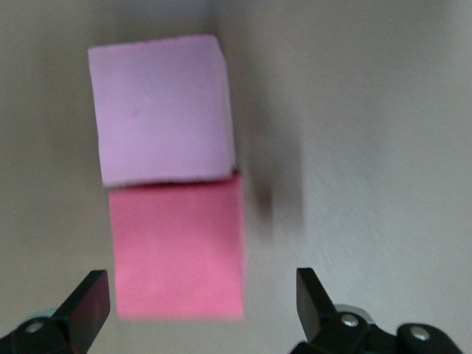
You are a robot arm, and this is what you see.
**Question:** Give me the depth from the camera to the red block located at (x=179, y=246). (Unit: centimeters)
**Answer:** 14.4 centimeters

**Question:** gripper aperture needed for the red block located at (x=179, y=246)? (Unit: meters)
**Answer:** 0.059 meters

